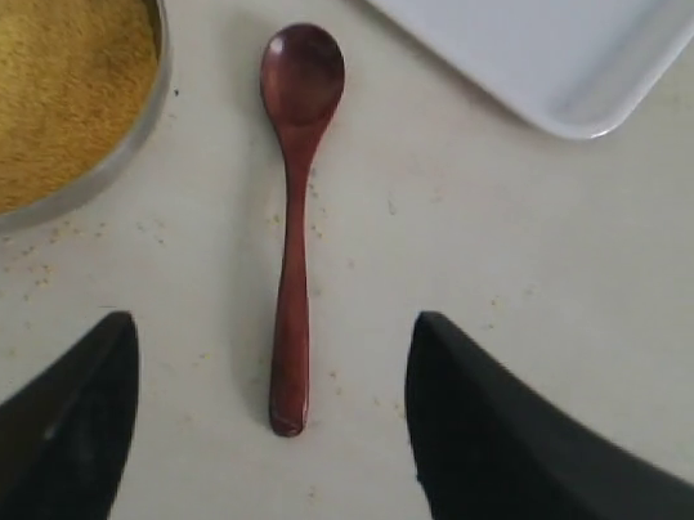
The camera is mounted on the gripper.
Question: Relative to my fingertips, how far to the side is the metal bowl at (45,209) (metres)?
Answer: 0.08m to the left

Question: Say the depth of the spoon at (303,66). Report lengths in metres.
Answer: ~0.29m

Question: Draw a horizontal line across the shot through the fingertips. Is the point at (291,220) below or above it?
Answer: above

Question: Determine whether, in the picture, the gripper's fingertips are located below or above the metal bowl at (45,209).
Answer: below

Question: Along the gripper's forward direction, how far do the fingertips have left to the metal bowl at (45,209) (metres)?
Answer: ~0.11m

